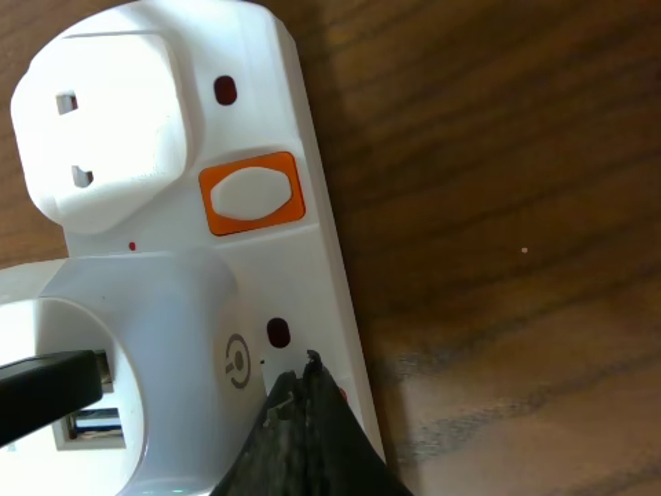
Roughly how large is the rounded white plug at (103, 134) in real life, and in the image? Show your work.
Physical size: about 4.4 cm
Endpoints: (81, 37), (122, 219)
Size in the image = sqrt((122 - 81)^2 + (219 - 37)^2) = 187 px
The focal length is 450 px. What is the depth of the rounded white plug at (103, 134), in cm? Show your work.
Depth = focal length * physical size / size in the image = 450 * 4.4 / 187 = 10.6 cm
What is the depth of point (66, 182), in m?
0.107
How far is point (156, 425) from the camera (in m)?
0.070
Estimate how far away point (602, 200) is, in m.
0.098
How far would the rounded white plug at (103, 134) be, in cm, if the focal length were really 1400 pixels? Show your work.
Depth = focal length * physical size / size in the image = 1400 * 4.4 / 187 = 32.9 cm
